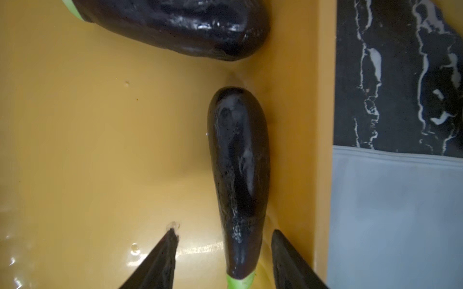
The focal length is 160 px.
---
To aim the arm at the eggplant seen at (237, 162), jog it one centimetre right and four centimetres up.
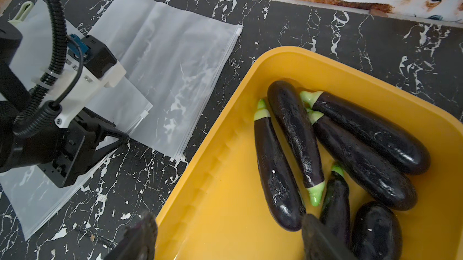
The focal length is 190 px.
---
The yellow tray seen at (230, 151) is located seventeen centimetres from the end effector's fingertips.
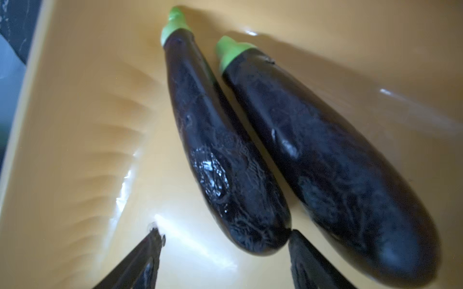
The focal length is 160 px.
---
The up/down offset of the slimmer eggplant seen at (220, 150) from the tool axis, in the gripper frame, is five centimetres up.
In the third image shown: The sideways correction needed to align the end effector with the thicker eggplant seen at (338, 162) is five centimetres right.
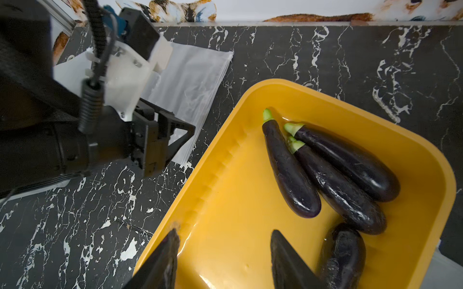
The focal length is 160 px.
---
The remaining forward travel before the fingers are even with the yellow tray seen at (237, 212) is thirteen centimetres.
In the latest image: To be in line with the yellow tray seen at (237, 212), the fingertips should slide two centimetres right.
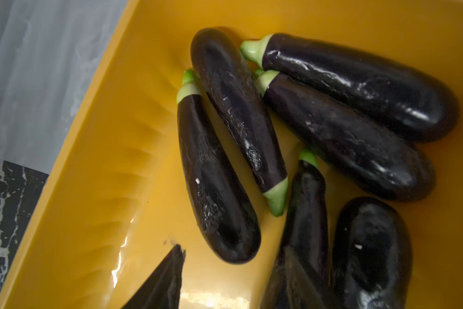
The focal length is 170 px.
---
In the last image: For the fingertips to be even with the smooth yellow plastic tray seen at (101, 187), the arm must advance four centimetres.
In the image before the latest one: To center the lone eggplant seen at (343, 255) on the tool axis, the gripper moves fourteen centimetres right and eleven centimetres down.
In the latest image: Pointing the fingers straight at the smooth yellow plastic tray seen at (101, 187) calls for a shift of ten centimetres left and one centimetre up.
